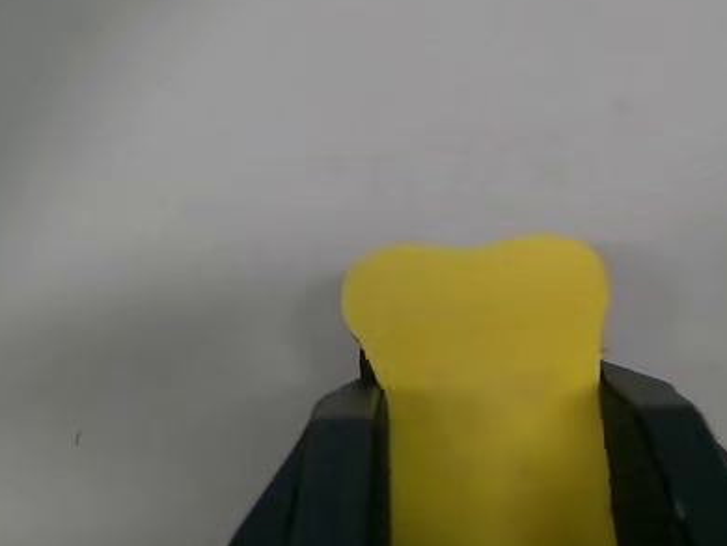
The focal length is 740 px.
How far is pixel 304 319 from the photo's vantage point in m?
0.116

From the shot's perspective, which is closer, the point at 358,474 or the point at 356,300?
the point at 358,474

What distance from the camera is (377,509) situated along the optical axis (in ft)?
0.235

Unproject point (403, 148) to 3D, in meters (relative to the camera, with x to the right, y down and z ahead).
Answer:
(0.007, -0.022, 0.133)

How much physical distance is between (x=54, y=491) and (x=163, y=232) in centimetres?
4.5

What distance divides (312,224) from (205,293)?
0.068 feet

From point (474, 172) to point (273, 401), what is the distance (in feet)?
0.172

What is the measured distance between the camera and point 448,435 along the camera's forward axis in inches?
3.51

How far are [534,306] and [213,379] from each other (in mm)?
49

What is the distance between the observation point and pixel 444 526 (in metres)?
0.084

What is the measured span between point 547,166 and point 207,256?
59 mm

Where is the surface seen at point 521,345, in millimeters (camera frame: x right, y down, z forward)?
(20, 9, 94)

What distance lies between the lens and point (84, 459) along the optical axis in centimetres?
10.5

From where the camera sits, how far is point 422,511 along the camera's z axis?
0.278 ft

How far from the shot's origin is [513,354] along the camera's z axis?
0.308ft

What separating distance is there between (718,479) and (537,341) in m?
0.033

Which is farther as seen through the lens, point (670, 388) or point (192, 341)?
point (192, 341)

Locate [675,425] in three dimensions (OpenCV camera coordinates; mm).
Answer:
(32, 16, 73)

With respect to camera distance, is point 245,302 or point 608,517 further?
point 245,302

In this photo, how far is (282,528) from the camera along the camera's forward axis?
0.067m

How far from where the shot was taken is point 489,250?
103 mm
